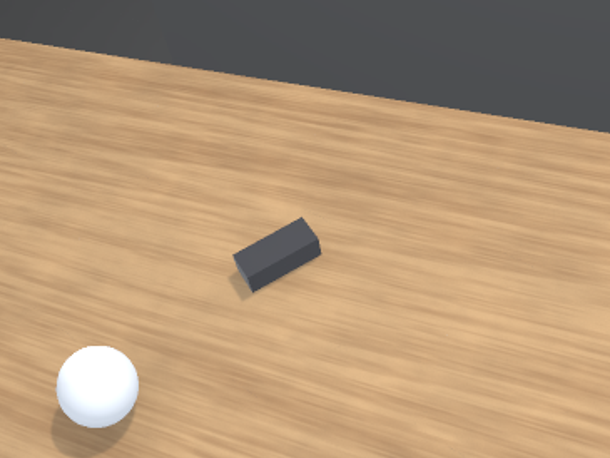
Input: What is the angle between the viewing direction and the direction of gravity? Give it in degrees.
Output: 36
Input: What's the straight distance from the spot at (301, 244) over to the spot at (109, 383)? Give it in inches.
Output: 6.9
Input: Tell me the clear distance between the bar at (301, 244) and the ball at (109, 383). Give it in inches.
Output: 4.1
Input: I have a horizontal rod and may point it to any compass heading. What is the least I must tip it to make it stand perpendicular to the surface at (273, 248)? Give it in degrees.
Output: 90
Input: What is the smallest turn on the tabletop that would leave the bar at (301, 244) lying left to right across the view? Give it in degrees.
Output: 30
